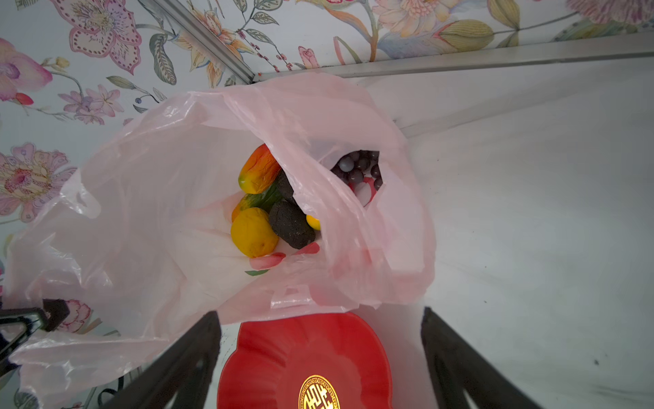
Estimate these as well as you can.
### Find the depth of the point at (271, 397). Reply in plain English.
That's 304 mm.

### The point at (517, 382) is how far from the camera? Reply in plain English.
187 mm from the camera.

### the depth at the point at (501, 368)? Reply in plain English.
About 195 mm.

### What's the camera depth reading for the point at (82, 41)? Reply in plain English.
I'd say 471 mm.

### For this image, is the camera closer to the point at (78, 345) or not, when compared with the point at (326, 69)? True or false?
true

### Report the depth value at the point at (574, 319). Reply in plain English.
The camera is 181 mm from the point at (574, 319).

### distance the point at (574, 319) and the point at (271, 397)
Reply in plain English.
Approximately 332 mm.

